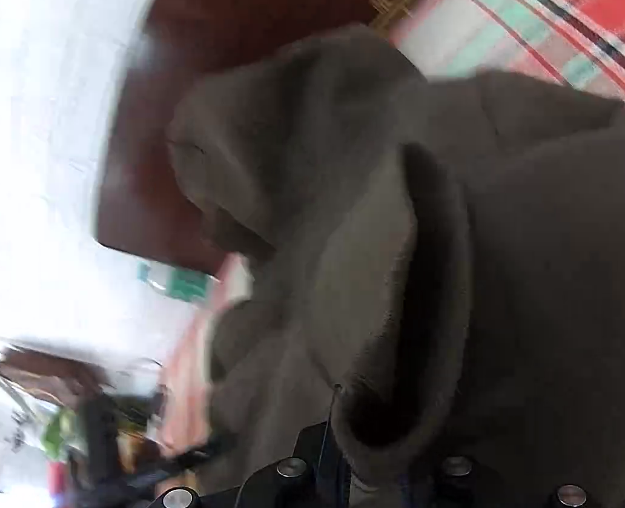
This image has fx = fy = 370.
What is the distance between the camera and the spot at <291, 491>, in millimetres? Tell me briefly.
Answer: The spot at <291, 491> is at a depth of 65 millimetres.
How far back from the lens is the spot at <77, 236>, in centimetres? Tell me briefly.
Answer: From the lens, the spot at <77, 236> is about 66.3 centimetres away.
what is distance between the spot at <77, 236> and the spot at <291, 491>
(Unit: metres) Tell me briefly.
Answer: The spot at <77, 236> and the spot at <291, 491> are 0.777 metres apart.
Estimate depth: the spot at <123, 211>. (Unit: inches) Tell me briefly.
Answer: The distance between the lens and the spot at <123, 211> is 23.9 inches.
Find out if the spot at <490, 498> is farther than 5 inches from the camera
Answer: no
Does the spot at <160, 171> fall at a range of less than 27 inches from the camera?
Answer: yes
